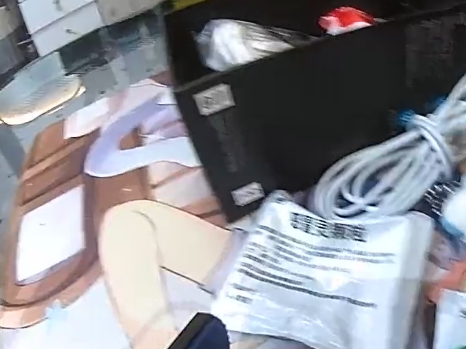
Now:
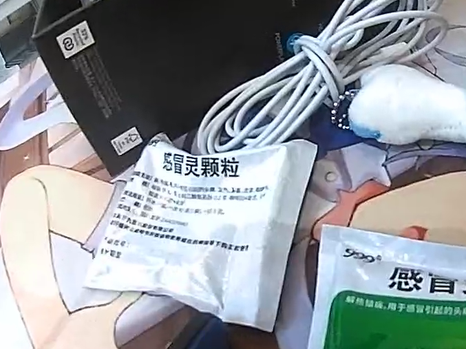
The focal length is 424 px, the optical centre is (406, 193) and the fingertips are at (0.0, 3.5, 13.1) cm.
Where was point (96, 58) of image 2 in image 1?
[230, 118]
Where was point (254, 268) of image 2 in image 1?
[382, 324]
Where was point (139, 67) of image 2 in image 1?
[269, 130]
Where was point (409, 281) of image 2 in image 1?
out of view
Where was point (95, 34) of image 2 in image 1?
[234, 97]
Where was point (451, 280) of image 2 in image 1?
out of view
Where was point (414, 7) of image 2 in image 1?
out of view
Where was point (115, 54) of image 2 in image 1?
[247, 115]
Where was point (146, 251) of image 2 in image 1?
[275, 300]
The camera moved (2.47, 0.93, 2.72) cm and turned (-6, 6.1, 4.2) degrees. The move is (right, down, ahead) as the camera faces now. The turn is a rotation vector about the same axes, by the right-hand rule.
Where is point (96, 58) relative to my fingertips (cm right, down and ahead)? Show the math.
In image 1: (230, 118)
Lens distortion: too large to triangulate
Estimated depth ≈ 11.8 cm
Right of the camera ≈ -11.3 cm
Down from the camera ≈ -4.9 cm
From the fingertips = (right, down, depth) - fingertips = (-11.3, -4.9, 11.8) - (0.0, 3.5, 13.1) = (-11.3, -8.4, -1.3) cm
Between the fingers? no
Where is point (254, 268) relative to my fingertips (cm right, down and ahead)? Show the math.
In image 1: (382, 324)
Lens distortion: too large to triangulate
Estimated depth ≈ 12.3 cm
Right of the camera ≈ -4.7 cm
Down from the camera ≈ 2.3 cm
From the fingertips = (right, down, depth) - fingertips = (-4.7, 2.3, 12.3) - (0.0, 3.5, 13.1) = (-4.7, -1.2, -0.8) cm
Between the fingers? maybe
